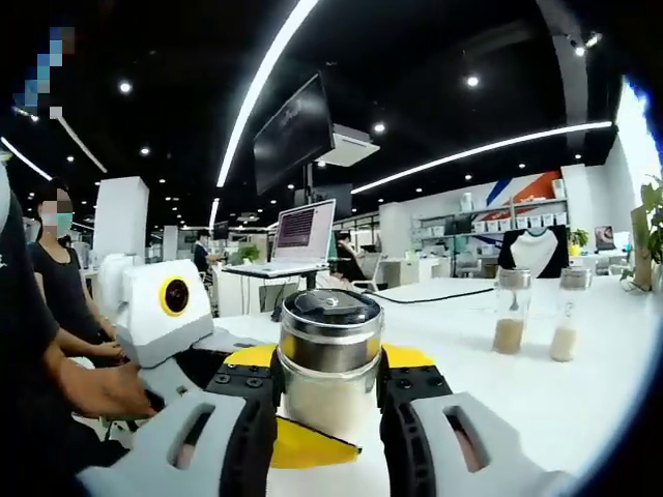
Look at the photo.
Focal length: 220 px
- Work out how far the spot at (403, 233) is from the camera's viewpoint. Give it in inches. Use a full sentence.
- The range from the camera to the spot at (403, 233) is 211.1in.
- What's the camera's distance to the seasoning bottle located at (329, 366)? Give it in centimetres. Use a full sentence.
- The seasoning bottle located at (329, 366) is at a depth of 8.0cm.
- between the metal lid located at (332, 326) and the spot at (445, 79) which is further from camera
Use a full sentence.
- Of the metal lid located at (332, 326) and the spot at (445, 79), the one farther from the camera is the spot at (445, 79).
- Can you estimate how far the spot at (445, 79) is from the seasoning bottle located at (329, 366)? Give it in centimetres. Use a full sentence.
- The segment joining the seasoning bottle located at (329, 366) and the spot at (445, 79) has a length of 310.1cm.
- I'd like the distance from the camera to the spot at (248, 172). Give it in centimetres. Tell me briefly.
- The spot at (248, 172) appears at a camera distance of 455.2cm.
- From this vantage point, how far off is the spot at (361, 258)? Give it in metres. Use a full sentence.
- Along the camera's viewing axis, the spot at (361, 258) is 2.679m out.
